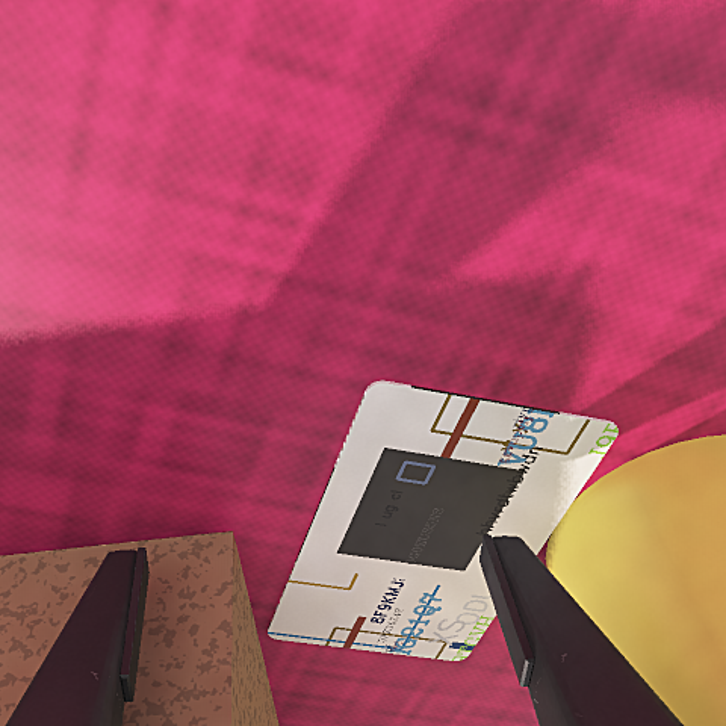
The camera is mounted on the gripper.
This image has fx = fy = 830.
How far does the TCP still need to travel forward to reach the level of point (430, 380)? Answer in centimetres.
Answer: 1.2 centimeters.
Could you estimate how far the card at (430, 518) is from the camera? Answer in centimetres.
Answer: 18.5 centimeters.
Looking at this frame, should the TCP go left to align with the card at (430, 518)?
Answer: No.
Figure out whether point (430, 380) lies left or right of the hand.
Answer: Right.
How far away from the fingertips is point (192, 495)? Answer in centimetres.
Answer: 3.0 centimeters.
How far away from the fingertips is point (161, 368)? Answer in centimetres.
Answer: 4.9 centimeters.
